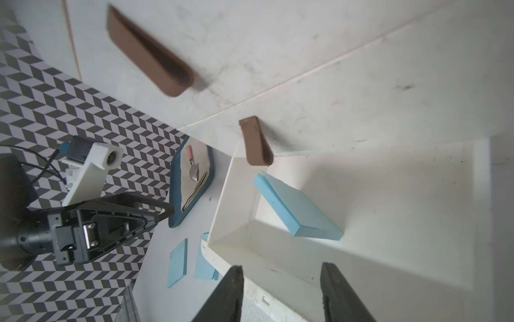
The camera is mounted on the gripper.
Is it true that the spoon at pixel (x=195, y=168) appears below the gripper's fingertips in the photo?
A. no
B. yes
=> A
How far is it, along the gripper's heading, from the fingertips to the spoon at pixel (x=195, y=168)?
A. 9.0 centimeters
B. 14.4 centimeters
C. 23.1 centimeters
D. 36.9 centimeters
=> D
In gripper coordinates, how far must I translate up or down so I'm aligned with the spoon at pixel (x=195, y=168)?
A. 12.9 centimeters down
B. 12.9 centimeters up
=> A
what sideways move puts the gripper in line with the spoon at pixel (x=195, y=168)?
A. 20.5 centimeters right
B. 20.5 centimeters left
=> B
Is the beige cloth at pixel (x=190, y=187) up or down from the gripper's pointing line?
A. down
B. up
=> A
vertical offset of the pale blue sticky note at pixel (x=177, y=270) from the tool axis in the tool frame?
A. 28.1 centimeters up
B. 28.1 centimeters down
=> B
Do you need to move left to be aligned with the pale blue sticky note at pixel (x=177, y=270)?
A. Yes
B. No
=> A
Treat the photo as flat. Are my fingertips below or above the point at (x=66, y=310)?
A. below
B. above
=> B
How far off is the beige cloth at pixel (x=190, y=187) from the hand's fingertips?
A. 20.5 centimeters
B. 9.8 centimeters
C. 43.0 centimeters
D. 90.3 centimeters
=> C
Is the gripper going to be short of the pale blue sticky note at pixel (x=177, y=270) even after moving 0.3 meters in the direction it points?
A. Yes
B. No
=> B
